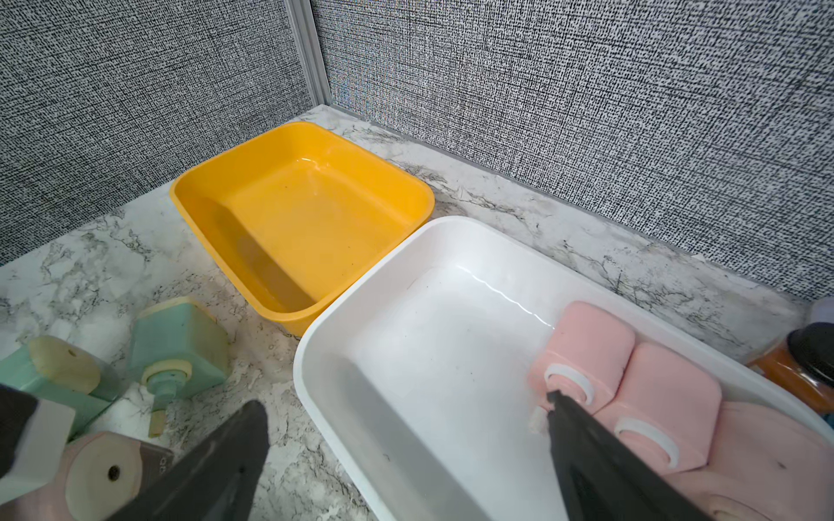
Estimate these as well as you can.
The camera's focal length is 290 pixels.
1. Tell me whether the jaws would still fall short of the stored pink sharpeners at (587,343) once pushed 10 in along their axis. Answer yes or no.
No
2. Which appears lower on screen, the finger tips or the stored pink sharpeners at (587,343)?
The finger tips
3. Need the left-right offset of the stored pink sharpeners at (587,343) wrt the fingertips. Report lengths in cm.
Right 14 cm
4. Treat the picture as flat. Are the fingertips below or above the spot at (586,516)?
Above
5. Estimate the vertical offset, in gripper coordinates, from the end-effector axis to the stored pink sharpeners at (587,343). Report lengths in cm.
Down 8 cm
